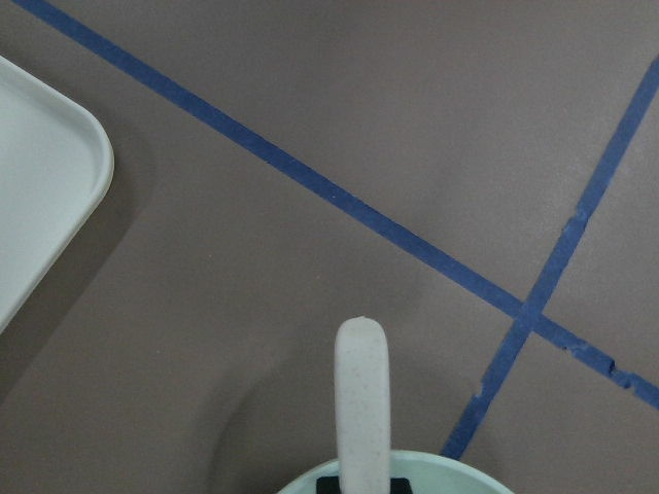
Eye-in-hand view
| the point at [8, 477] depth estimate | 0.212 metres |
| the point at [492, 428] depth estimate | 0.226 metres |
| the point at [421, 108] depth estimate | 0.251 metres |
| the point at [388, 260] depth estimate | 0.236 metres |
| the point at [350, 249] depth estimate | 0.237 metres |
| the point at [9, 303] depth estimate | 0.224 metres |
